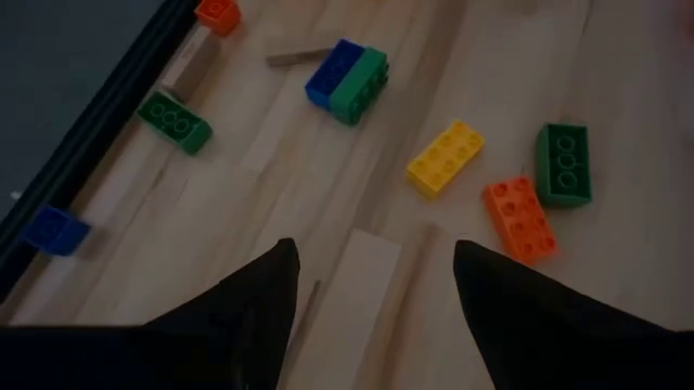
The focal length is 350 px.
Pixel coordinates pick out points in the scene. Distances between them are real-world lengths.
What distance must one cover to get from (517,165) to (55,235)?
39.1 cm

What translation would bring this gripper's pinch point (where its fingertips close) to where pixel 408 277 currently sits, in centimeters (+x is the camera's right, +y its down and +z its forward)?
(3.6, 4.3, 16.3)

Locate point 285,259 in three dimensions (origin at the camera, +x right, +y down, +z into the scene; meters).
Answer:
(-0.016, 0.016, 0.089)

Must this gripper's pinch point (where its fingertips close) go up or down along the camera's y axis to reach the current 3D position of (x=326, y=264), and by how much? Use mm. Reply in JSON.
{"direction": "down", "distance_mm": 34}

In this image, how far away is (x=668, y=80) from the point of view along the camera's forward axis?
0.313m

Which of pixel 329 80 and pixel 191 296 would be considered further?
pixel 329 80

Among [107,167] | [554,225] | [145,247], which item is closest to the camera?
[554,225]

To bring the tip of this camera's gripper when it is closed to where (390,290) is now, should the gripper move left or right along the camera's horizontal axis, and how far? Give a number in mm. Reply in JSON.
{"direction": "right", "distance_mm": 22}

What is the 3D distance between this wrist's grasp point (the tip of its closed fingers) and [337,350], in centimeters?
17.7

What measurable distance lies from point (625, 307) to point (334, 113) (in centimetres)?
27.2

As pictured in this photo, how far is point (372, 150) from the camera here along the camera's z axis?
1.028 feet

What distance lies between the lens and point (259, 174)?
31.4 cm

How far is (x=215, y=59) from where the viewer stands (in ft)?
1.192

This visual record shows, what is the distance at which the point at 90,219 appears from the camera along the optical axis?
0.312 metres

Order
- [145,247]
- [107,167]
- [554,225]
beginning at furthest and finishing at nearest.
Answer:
[107,167]
[145,247]
[554,225]

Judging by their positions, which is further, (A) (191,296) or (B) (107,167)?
(B) (107,167)

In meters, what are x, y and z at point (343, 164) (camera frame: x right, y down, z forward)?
(-0.006, -0.030, 0.310)

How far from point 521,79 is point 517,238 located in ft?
0.530

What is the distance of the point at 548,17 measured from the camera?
348 millimetres

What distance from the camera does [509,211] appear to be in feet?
0.875

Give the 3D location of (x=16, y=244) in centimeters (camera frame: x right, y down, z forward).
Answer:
(-27.7, 3.8, 29.0)

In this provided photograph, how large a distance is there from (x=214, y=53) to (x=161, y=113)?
88 millimetres

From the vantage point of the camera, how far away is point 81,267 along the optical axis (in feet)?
0.974

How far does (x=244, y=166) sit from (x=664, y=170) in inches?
14.00

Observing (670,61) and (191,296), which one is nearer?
(191,296)

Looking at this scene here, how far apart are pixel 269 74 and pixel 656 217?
360 mm

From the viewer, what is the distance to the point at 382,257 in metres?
0.280
